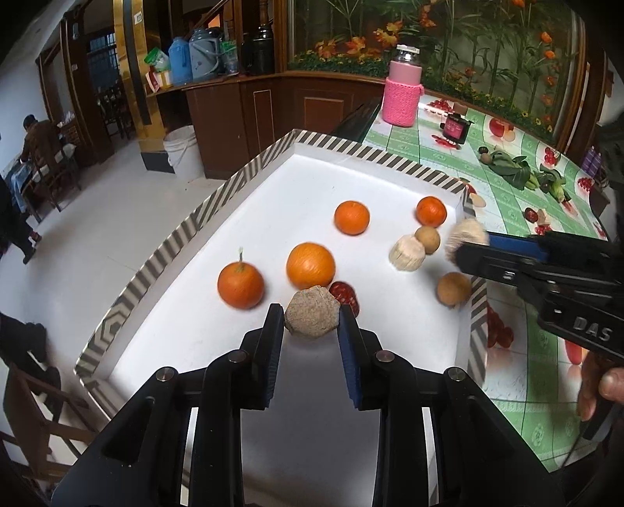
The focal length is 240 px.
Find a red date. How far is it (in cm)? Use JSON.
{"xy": [343, 293], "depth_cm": 15.6}
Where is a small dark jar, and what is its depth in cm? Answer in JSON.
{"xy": [454, 128], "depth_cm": 39.9}
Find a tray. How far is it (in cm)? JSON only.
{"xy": [164, 253], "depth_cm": 14.7}
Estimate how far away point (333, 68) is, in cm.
102.1
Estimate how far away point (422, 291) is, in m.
0.176
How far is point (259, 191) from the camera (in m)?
0.241
